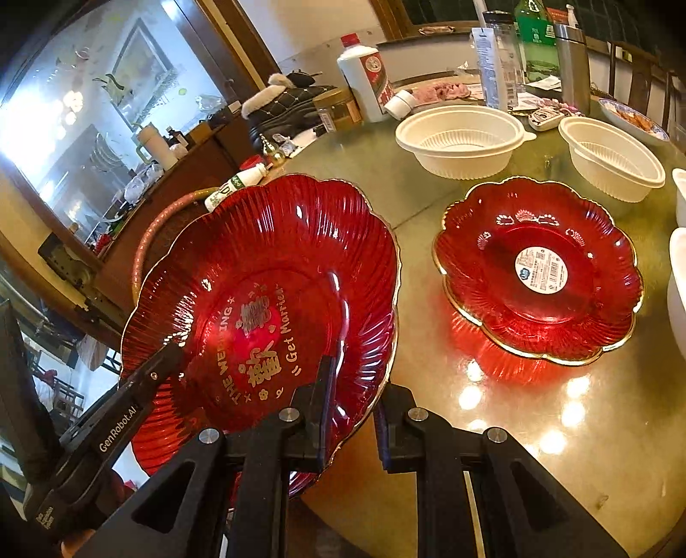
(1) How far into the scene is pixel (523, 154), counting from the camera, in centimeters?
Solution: The camera is 24.5 centimeters from pixel (523, 154).
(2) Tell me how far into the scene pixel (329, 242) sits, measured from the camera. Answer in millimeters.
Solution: Roughly 163 millimeters.
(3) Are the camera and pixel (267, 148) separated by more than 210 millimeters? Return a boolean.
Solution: true
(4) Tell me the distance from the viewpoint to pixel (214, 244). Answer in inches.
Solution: It's roughly 7.2 inches from the lens.
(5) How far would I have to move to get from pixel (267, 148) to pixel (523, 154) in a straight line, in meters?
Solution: It's about 0.488 meters.
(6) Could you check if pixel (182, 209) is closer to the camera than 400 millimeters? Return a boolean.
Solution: false
